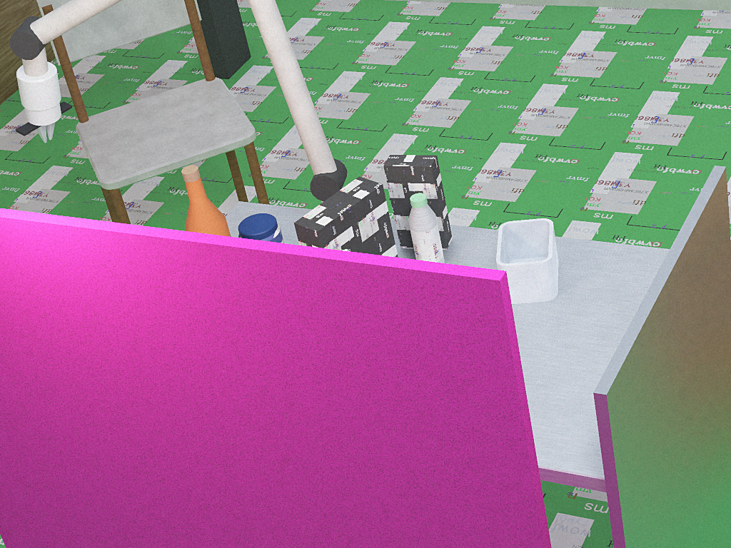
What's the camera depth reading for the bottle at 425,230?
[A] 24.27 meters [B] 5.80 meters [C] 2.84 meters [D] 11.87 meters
C
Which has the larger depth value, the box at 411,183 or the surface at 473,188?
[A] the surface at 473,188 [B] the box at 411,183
A
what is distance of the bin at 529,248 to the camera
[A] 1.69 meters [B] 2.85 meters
B
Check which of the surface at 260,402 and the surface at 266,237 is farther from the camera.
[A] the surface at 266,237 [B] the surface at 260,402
A
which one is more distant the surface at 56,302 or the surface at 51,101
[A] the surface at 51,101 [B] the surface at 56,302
A
